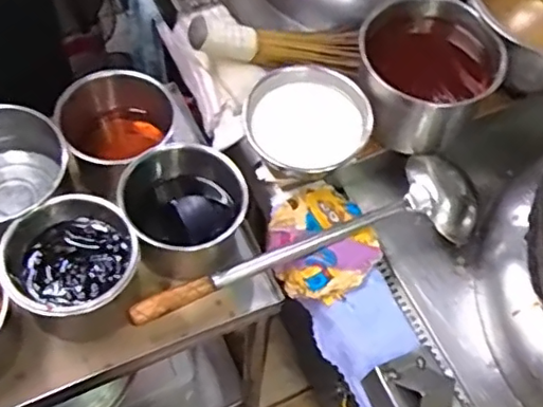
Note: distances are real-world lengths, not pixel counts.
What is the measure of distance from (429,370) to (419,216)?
233mm

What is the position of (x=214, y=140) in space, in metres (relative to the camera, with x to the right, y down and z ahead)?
(-0.085, -0.095, 0.948)

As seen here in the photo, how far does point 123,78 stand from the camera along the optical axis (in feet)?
2.956

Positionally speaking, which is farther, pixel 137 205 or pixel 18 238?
pixel 137 205

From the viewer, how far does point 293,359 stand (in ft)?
5.179

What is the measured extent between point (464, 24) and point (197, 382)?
2.906ft

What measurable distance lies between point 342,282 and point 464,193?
0.714ft

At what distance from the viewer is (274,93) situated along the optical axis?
2.857ft

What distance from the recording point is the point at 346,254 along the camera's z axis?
2.643 feet

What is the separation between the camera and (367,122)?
804 mm

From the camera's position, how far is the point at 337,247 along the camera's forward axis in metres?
0.807

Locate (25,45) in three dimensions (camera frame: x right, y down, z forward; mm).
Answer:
(-559, -358, 1468)

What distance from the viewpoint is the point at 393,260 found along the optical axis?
92.0 cm

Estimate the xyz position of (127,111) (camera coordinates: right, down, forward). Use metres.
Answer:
(-0.209, -0.133, 0.924)

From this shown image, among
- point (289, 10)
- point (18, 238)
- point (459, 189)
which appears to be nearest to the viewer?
point (18, 238)

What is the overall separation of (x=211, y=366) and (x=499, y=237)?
0.710 metres

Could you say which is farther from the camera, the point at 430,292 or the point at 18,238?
the point at 430,292

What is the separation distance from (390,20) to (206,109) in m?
0.298

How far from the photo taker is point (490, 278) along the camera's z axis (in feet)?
2.837

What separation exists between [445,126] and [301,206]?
0.227 metres

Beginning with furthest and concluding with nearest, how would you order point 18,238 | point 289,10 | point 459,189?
1. point 289,10
2. point 459,189
3. point 18,238

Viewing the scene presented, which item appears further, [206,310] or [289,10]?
[289,10]

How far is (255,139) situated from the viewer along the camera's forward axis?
861 mm
